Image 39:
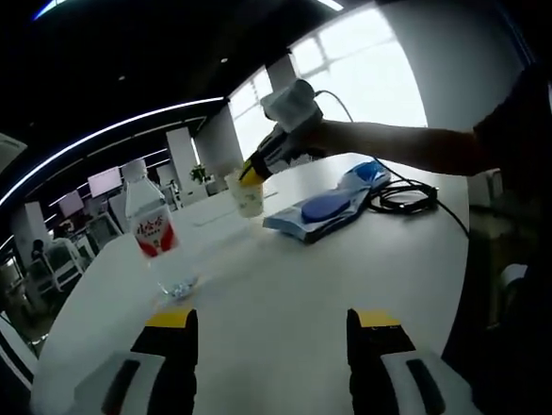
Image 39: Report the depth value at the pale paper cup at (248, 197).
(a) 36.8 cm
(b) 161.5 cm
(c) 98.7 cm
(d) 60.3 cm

a

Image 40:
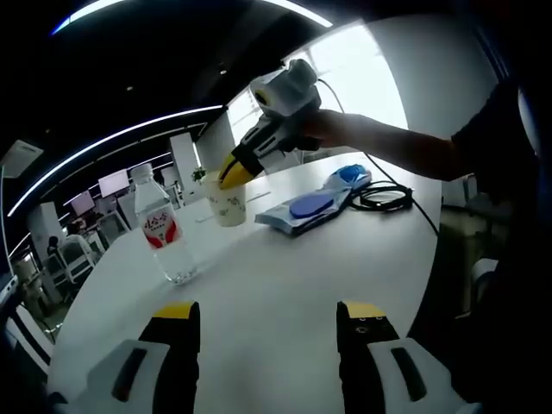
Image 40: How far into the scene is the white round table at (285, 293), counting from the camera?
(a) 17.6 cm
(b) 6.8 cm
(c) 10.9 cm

a

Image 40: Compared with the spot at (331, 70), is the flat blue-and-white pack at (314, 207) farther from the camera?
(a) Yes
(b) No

b

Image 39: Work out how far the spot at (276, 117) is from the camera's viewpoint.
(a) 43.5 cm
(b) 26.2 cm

b

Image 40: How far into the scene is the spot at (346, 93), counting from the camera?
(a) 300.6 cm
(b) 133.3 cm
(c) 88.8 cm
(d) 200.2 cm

d

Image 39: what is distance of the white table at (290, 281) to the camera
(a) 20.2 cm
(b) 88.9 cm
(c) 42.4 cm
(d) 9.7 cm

a

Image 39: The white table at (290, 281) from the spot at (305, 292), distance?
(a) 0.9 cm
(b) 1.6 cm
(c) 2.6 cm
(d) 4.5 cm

c

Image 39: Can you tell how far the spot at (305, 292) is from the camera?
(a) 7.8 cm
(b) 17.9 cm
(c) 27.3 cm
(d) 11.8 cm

b

